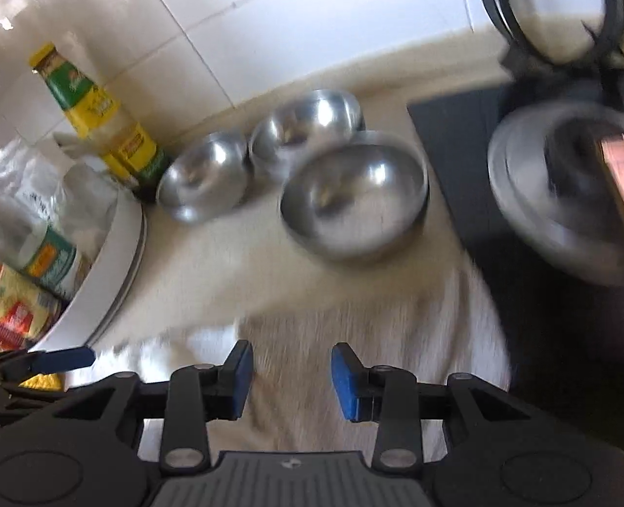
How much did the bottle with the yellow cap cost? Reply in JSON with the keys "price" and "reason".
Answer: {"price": null, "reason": "can't tell the price from the photo"}
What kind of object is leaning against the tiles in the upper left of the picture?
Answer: A bottle
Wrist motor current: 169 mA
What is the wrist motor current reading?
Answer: 169 mA
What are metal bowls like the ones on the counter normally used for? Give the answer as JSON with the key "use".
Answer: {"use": "holding, mixing or serving food"}
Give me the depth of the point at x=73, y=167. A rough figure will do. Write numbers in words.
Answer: forty-two centimetres
